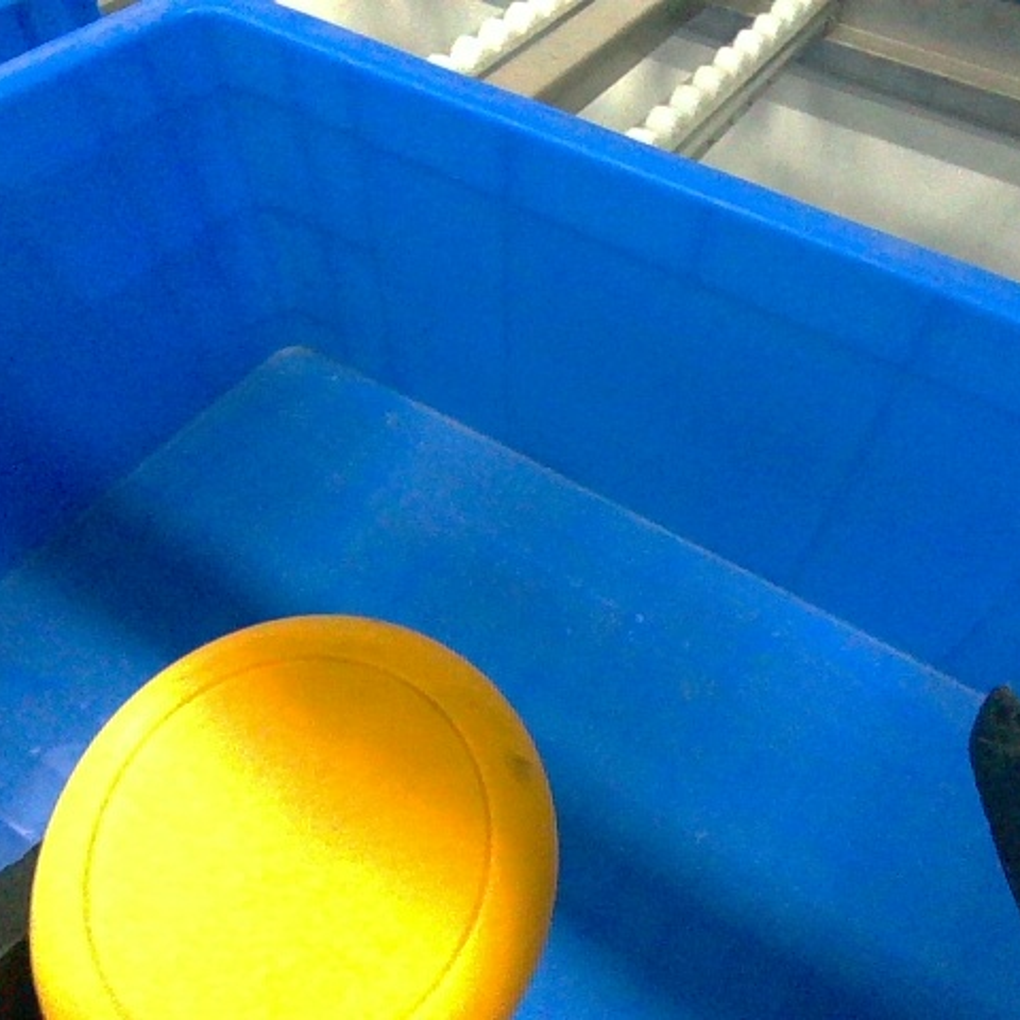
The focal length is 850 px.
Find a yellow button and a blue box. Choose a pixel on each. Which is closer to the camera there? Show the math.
Yellow button: pixel (304, 829), depth ≈ 6.8 cm
Blue box: pixel (753, 479), depth ≈ 30.5 cm
Compare the depths: 6.8 < 30.5
Closer: yellow button
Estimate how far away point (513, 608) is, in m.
0.339
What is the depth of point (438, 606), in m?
0.339
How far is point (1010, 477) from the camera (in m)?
0.244
